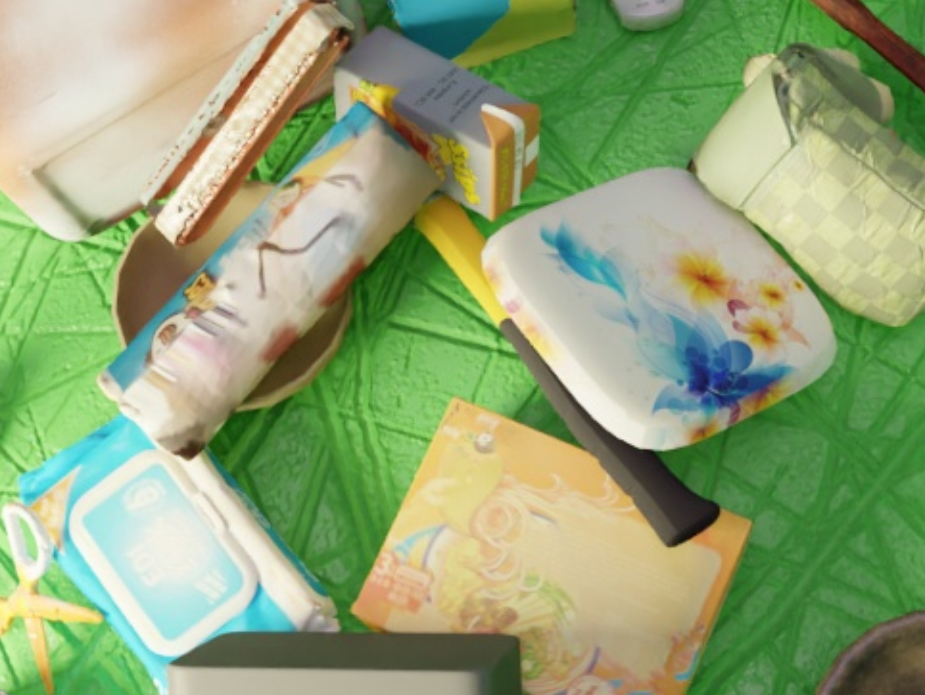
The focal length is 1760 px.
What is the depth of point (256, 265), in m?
0.999
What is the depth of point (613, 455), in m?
1.048
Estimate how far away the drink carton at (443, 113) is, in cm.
108.7
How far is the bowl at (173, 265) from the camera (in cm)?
112.0
